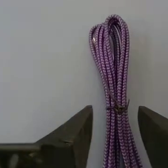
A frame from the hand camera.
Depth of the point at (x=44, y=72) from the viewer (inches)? Roughly 5.7 inches.
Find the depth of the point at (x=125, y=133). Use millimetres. Roughly 107 millimetres.
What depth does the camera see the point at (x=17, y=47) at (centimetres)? Roughly 15.0 centimetres.
